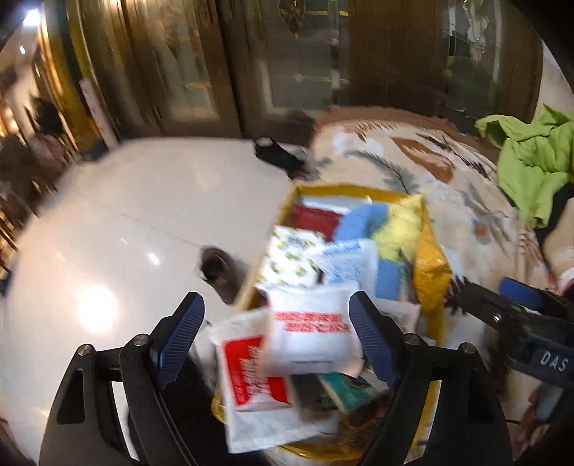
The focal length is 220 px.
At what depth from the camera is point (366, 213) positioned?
20.9 cm

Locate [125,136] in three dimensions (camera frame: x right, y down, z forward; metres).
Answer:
(-1.575, -1.027, 1.723)

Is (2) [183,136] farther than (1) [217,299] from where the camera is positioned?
Yes

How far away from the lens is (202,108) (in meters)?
1.197

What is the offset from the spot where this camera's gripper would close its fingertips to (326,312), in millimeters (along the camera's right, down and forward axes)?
(36, 20, 19)

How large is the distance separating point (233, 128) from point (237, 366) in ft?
4.466

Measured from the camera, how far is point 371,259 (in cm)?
17.7

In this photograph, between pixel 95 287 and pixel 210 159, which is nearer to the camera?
pixel 95 287

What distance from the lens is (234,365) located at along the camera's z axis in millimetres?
135

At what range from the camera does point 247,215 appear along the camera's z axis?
0.882m

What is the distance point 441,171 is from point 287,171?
2.480 feet

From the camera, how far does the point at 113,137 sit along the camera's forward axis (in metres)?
1.591

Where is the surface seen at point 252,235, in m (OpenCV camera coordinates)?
(-0.092, 0.000, 0.819)

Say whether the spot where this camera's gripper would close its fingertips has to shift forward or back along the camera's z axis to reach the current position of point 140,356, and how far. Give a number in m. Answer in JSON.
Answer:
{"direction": "back", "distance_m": 0.072}

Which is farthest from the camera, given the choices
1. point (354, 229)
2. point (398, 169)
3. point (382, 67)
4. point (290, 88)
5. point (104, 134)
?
point (104, 134)

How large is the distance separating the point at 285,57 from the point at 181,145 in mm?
963

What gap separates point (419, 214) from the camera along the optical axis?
22.1 cm

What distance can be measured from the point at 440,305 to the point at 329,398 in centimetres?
13.6

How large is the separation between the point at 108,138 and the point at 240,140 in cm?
150.1

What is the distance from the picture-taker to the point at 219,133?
1.314 meters

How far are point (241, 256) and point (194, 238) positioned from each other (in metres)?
0.226

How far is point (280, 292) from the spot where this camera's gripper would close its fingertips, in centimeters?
3.6

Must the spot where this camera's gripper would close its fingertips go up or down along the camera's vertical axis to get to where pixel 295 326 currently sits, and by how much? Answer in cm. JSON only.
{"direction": "down", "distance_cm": 2.9}

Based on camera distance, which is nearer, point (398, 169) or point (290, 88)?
point (398, 169)

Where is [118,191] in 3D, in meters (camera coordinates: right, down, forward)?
(-1.055, -0.290, 1.182)

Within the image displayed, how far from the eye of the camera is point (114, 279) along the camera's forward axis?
2.498 ft

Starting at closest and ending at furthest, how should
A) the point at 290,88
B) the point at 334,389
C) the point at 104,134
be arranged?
the point at 334,389 < the point at 290,88 < the point at 104,134
